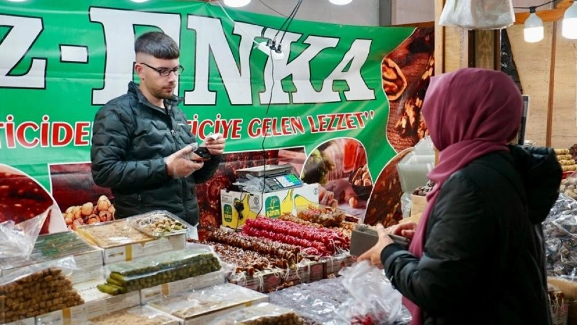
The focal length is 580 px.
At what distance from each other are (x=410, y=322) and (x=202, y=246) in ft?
2.85

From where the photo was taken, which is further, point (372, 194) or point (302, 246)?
point (372, 194)

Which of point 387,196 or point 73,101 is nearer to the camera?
point 73,101

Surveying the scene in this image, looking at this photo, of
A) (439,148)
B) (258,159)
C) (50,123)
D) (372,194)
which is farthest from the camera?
(372,194)

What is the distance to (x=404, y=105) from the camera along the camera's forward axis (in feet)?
19.2

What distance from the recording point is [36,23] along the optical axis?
352 cm

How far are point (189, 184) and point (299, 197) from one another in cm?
154

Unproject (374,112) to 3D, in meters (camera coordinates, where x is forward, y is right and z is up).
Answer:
(5.62, 0.82, 0.48)

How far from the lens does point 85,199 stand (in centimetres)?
384

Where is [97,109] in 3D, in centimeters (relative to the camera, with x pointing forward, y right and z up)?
(382, -127, 35)

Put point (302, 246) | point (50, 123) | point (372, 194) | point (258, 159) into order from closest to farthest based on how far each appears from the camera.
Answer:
point (302, 246) < point (50, 123) < point (258, 159) < point (372, 194)

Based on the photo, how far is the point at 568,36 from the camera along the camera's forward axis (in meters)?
5.35

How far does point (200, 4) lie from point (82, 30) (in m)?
0.94

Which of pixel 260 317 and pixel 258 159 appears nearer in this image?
pixel 260 317

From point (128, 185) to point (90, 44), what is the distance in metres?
1.30

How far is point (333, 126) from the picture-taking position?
17.4ft

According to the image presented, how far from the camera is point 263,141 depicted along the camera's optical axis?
481 cm

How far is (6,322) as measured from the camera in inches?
65.9

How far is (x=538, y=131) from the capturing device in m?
8.02

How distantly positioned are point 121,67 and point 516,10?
25.4 feet

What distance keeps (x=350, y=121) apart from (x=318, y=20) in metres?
1.68

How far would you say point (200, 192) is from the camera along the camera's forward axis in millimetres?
4484

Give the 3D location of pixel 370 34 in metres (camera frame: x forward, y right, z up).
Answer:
(5.45, 0.76, 1.19)
